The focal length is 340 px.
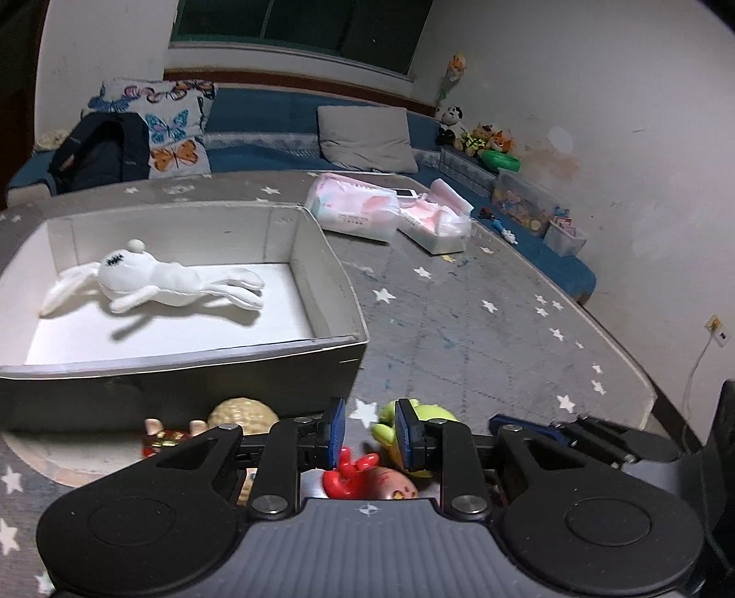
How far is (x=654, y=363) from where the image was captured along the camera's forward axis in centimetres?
144.4

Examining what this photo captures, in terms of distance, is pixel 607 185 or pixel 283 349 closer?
pixel 283 349

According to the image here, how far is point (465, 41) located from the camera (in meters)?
1.91

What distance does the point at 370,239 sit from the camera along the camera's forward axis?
18.11 inches

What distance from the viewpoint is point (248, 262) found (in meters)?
0.34

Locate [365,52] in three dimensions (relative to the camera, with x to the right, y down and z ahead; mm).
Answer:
(-39, -2252, 2185)

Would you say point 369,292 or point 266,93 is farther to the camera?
point 266,93

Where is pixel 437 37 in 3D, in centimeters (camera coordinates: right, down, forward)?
(56.9, -242.0, 208.8)

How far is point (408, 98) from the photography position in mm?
2433

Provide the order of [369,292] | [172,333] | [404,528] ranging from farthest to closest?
[369,292] > [172,333] > [404,528]

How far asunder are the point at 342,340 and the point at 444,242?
0.32 metres

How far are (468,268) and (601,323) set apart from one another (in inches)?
69.46

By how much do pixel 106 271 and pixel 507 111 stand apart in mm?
2463

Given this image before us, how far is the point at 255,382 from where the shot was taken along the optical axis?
18.6cm

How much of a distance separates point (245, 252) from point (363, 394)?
188 millimetres

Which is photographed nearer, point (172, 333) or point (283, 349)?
point (283, 349)

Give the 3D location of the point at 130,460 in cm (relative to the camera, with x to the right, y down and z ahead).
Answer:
(-15.4, 8.7, 16.7)

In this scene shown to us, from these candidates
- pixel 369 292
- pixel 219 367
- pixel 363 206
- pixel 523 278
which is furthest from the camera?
pixel 523 278

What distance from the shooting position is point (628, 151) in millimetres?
1324

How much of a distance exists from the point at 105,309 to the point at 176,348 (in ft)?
0.30

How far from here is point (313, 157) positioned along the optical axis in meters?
1.74

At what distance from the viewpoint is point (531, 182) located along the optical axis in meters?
1.90

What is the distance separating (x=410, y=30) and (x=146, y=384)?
332.8cm
